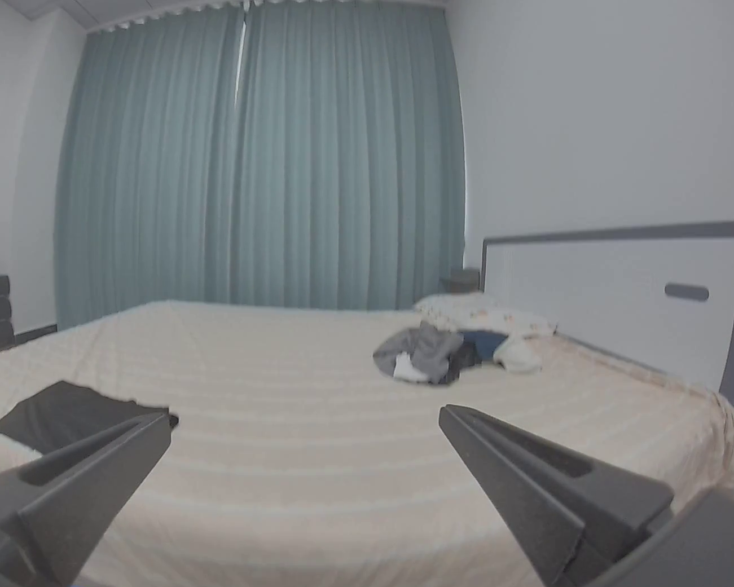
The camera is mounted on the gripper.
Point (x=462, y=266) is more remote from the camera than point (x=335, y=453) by 1.69 meters.
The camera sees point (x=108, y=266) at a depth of 1.66 meters.
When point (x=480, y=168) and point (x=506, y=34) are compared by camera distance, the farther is point (x=480, y=168).
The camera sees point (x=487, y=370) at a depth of 0.88 meters.
